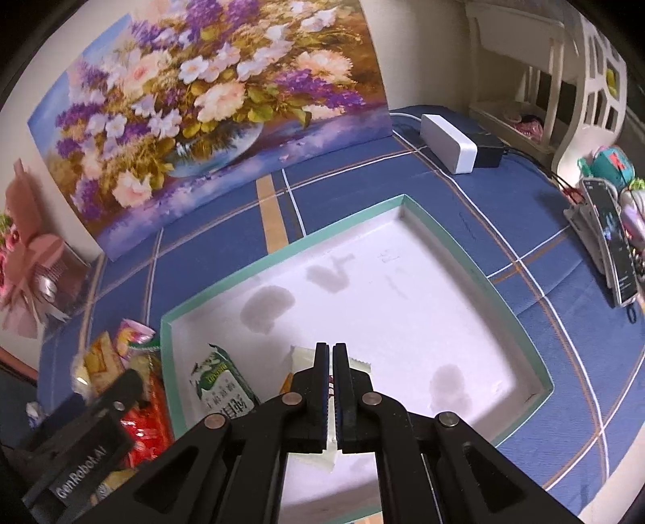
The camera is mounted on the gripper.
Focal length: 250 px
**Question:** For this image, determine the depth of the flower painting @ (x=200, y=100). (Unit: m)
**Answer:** The depth is 0.245 metres.

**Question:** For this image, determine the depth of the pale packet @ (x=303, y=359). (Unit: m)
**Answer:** The depth is 0.186 metres.

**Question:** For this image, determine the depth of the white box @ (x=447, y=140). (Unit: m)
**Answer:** The depth is 0.265 metres.

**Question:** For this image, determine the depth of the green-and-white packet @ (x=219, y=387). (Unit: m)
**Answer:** The depth is 0.177 metres.

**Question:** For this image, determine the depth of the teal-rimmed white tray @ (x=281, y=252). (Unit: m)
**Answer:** The depth is 0.232 metres.

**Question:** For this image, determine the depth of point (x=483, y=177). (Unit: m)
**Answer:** The depth is 0.269 metres.

